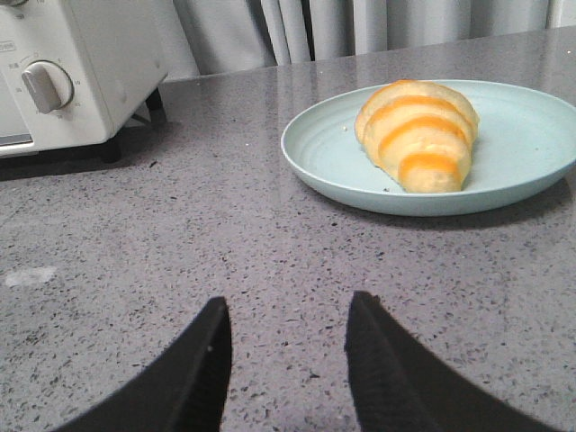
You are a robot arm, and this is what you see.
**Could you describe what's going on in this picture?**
A pale blue-green plate holding a ridged, croissant-like item in cream and orange sits on a speckled grey countertop. Part of a white appliance with a knob is visible at the upper left. Two dark gripper fingers reach in from the bottom edge, with nothing between them.

**For alignment with the pale blue plate located at column 315, row 148, what lateral step should the arm take in cm?**
right: 2.2 centimetres

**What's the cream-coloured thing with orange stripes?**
It looks like a croissant or a similar ridged bread roll, possibly a toy one.

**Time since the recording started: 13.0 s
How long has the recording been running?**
13.0 seconds

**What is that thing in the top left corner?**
It's part of a white box-shaped appliance with a knob on its front.

